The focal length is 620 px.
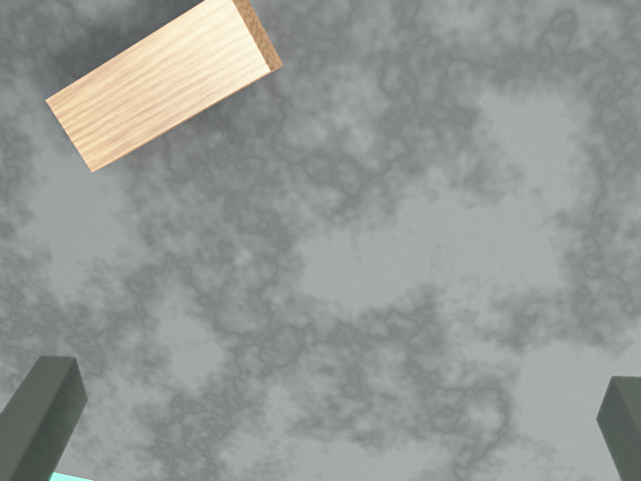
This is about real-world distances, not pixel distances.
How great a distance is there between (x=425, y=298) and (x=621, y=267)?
2.99 inches

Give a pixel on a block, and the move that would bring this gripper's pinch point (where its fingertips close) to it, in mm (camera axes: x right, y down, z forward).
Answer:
(165, 80), offset (-57, -84, 87)

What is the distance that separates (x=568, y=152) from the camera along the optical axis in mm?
228

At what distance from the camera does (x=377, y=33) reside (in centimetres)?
22.2

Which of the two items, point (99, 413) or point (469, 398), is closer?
point (469, 398)

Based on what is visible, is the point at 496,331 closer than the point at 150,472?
Yes

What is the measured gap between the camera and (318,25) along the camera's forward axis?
223 millimetres

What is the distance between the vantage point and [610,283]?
0.795 feet

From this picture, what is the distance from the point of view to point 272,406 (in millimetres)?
281

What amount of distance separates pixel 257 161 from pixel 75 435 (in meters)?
0.17

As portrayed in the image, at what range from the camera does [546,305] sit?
249mm

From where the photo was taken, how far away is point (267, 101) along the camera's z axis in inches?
9.24

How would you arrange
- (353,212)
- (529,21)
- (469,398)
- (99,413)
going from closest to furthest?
(529,21) < (353,212) < (469,398) < (99,413)

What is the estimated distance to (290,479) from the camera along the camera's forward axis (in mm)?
294

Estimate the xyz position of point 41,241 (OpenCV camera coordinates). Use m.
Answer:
(-0.120, 0.001, 0.267)

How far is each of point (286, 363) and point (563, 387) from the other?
118mm

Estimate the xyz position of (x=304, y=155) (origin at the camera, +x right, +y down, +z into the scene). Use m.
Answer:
(-0.006, -0.033, 0.240)
